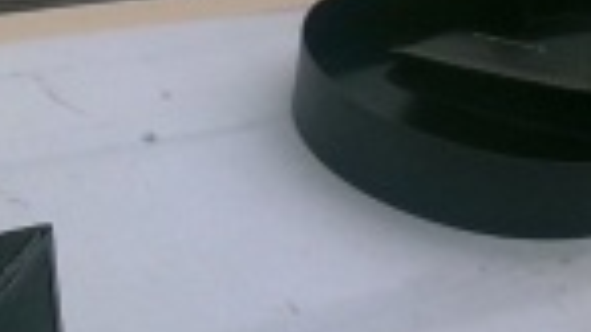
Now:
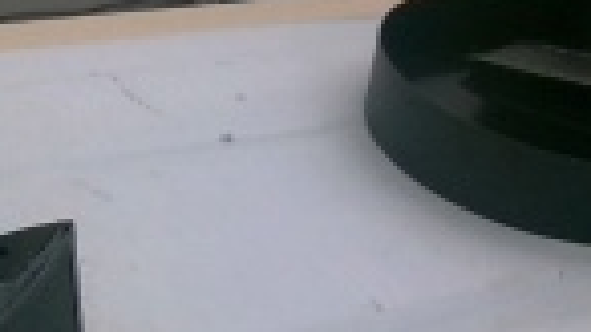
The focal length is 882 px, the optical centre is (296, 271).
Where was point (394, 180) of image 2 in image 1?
[318, 177]
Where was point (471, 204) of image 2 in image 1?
[393, 200]
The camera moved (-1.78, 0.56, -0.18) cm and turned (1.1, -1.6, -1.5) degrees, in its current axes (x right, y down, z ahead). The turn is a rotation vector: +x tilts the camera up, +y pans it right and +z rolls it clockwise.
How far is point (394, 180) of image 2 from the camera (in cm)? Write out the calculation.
In image 1: (318, 177)
Lens distortion: small
With the camera's turn undone = (318, 177) rotated by (-1.1, 1.6, 1.5) degrees = (345, 195)
Disparity in x = 345 − 394 = -49 px
Pixels from centre = 345 − 296 = 49 px
Depth = (focal length × move right − pixels from centre × move ahead) ÷ disparity = (882 × (-1.78) − 49 × (-0.18)) ÷ (-49) = (-1569.96 − (-8.82)) ÷ (-49) = -1561.14 ÷ (-49) = 31.9 cm
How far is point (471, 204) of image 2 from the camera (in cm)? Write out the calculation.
In image 1: (393, 200)
Lens distortion: small
With the camera's turn undone = (393, 200) rotated by (-1.1, 1.6, 1.5) degrees = (419, 220)
Disparity in x = 419 − 471 = -52 px
Pixels from centre = 419 − 296 = 123 px
Depth = (focal length × move right − pixels from centre × move ahead) ÷ disparity = (882 × (-1.78) − 123 × (-0.18)) ÷ (-52) = (-1569.96 − (-22.14)) ÷ (-52) = -1547.82 ÷ (-52) = 29.8 cm
